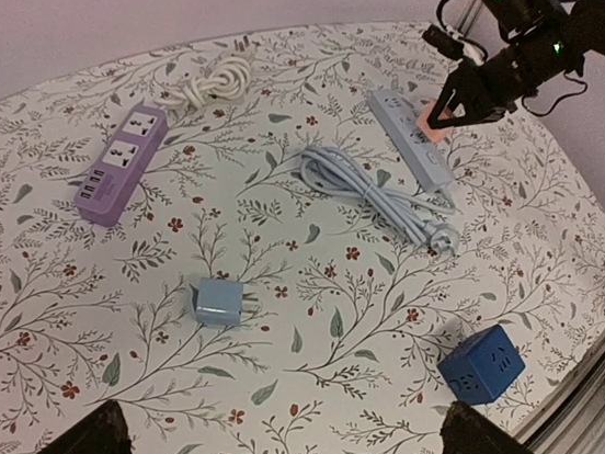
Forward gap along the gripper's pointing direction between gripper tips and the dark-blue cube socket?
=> 17.0cm
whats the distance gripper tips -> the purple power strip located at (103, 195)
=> 34.8cm
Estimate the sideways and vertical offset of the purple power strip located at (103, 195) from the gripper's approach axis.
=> Left 19.4cm, down 2.7cm
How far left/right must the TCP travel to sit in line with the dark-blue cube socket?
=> Right 19.4cm
